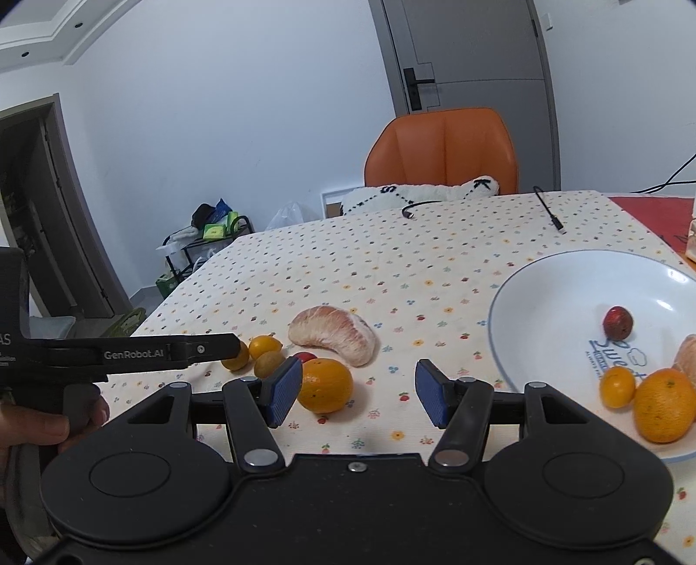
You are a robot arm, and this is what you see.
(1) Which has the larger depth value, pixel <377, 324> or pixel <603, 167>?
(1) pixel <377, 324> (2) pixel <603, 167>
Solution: 2
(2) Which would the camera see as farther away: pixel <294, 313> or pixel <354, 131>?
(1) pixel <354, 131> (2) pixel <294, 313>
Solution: 1
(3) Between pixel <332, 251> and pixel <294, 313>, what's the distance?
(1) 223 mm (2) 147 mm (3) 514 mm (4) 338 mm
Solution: 2
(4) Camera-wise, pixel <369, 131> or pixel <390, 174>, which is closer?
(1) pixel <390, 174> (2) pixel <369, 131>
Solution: 1
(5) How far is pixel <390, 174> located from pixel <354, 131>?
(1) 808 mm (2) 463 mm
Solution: 1
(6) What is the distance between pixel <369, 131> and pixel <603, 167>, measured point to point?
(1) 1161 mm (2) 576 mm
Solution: 1
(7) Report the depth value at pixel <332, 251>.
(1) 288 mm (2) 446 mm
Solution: 2
